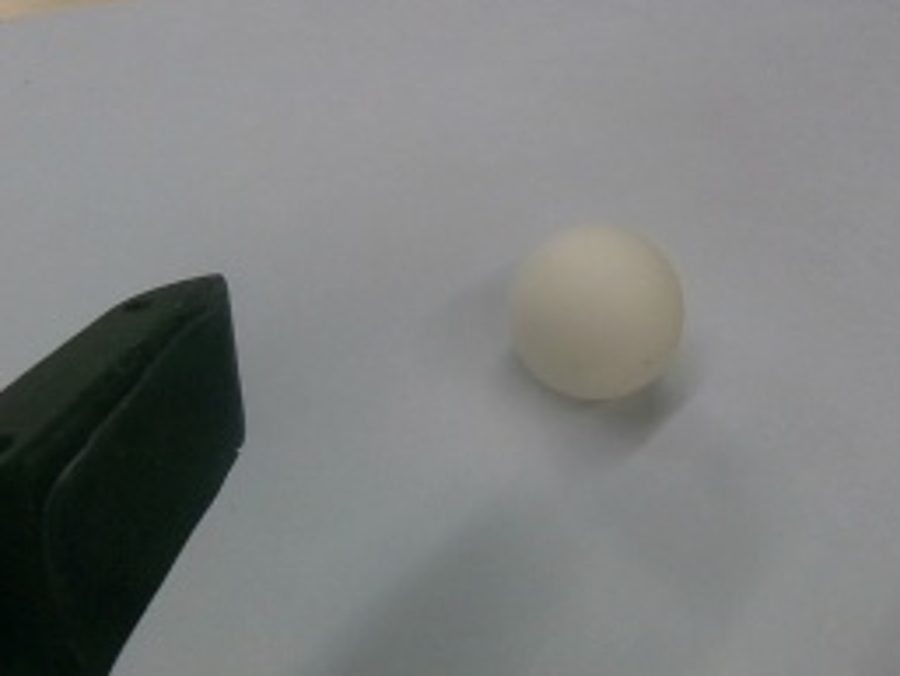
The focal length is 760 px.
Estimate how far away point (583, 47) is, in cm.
32.2
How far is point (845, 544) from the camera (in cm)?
16.1
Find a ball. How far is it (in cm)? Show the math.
Pixel: (597, 309)
Edge pixels: (597, 225), (597, 401)
Size in pixels = 401 − 225 = 176 px
Real size ≈ 3.8 cm
Distance = focal length × real size / size in pixels = 760 × 3.8 / 176 = 16.4 cm
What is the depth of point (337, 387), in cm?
17.4
